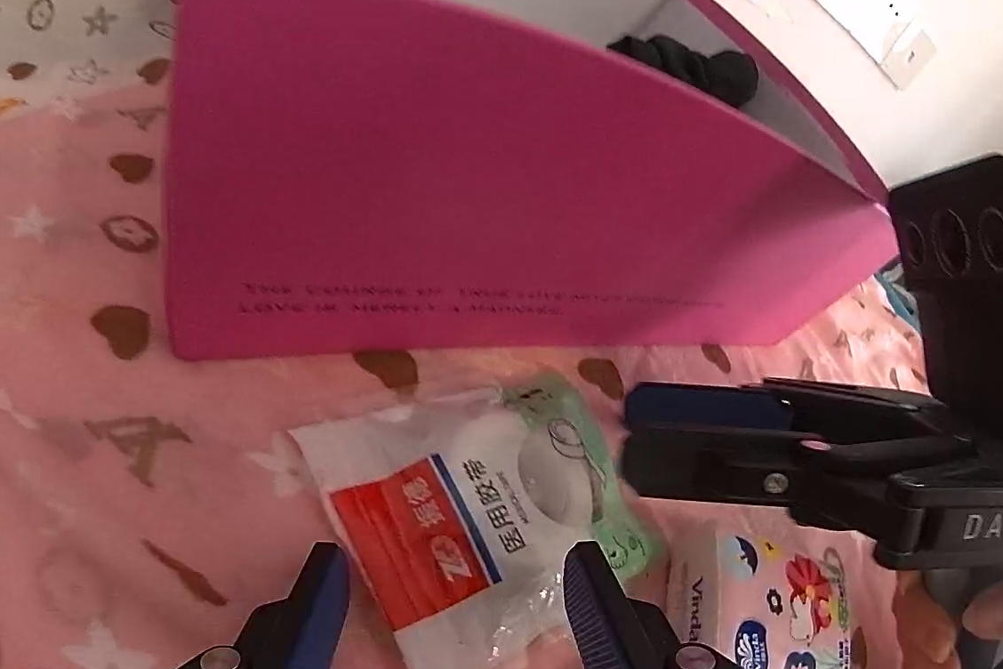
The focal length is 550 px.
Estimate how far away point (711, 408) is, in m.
0.164
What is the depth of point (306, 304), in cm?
13.2
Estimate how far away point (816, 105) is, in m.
0.214
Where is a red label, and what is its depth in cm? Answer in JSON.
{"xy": [407, 534], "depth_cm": 13.0}
